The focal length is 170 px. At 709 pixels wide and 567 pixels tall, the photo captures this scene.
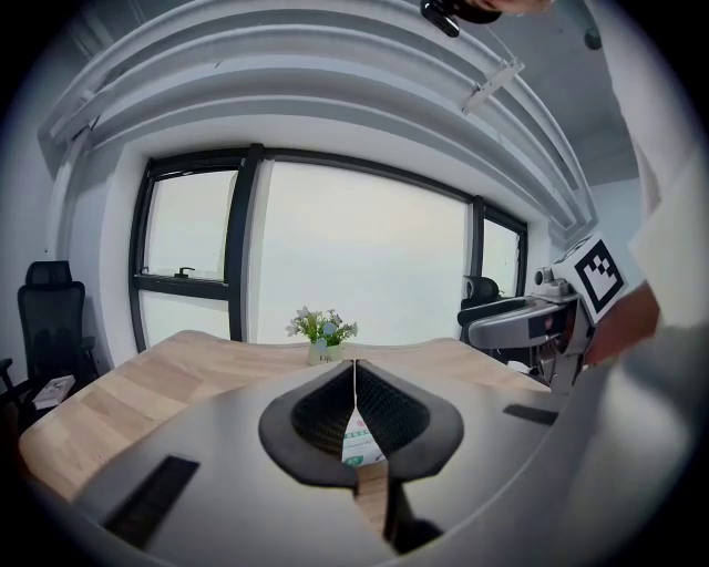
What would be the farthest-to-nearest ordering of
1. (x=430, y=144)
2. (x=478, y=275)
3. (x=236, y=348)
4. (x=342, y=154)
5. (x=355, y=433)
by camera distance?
(x=478, y=275), (x=342, y=154), (x=430, y=144), (x=236, y=348), (x=355, y=433)

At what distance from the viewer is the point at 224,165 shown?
0.738 meters

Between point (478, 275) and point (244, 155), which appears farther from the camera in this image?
point (478, 275)

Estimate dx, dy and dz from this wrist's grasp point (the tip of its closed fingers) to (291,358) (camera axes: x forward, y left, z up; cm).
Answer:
(43.9, 22.5, -22.2)

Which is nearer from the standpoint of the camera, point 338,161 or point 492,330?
point 492,330

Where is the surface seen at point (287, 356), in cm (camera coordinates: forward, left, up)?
(55.8, 23.8, -27.3)

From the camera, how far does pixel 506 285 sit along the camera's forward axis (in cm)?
134.5

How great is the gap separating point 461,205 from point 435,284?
71.0 cm

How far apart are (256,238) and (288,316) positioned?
505mm

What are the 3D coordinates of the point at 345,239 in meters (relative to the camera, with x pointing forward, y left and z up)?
(1.000, 0.045, 0.257)

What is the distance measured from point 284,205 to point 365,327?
0.922 m

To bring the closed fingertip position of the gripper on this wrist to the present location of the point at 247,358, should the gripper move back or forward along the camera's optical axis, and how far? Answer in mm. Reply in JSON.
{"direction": "forward", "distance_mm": 383}

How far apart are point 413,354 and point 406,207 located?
3.039 feet

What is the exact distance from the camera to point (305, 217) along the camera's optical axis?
3.079 feet

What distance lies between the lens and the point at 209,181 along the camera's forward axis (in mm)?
759

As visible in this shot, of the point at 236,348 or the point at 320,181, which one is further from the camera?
the point at 320,181

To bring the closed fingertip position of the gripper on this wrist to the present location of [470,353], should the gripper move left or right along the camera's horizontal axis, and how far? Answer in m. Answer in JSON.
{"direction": "right", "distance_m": 0.527}

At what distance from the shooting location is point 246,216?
781 millimetres

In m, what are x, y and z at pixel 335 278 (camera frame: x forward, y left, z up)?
(1.011, 0.106, 0.020)

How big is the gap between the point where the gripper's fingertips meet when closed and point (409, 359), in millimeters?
599

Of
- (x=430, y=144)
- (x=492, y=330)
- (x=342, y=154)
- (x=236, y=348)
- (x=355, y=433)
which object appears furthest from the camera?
(x=342, y=154)

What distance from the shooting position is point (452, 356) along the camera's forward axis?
0.625 meters

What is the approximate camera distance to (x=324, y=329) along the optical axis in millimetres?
474

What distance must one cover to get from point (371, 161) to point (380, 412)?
121.4cm

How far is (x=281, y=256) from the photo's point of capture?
3.065 ft

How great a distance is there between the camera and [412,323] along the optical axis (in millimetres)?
1157

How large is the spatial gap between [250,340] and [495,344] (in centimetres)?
116.3
